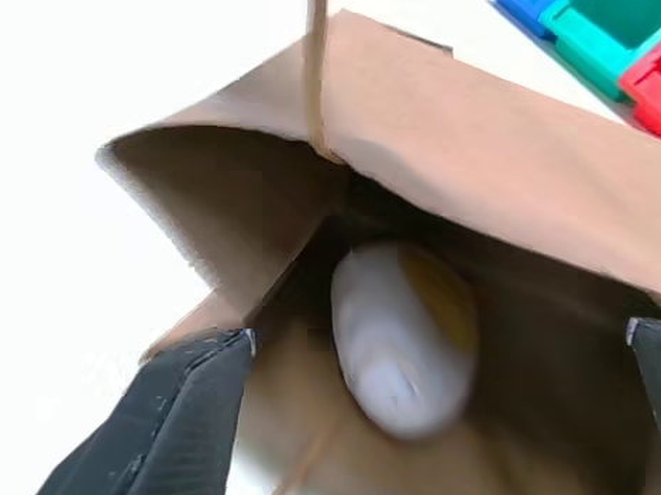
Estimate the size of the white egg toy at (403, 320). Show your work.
Real size ≈ 7.7 cm
Edge pixels: (394, 243), (419, 438)
Apparent size = √((419 - 394)² + (438 - 243)²) = 197 px
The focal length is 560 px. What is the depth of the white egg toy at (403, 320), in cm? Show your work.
Depth = focal length × real size / apparent size = 560 × 7.7 / 197 = 21.9 cm
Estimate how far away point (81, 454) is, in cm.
6.2
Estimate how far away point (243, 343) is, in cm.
9.6
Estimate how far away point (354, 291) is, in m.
0.211
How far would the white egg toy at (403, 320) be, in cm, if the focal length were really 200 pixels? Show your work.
Depth = focal length × real size / apparent size = 200 × 7.7 / 197 = 7.8 cm
